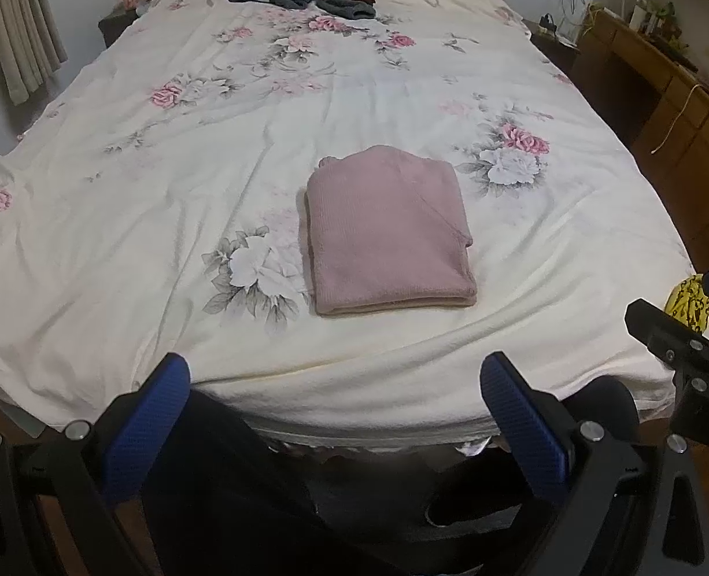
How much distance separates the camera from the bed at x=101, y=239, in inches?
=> 17.5 inches
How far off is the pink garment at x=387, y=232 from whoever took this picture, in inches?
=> 18.6 inches
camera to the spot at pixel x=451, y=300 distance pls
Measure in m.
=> 0.467 metres
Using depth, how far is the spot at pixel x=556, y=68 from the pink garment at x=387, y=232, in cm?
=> 123.1 centimetres
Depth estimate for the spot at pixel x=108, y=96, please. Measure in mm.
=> 636 millimetres
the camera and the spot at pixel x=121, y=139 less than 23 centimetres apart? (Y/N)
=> N
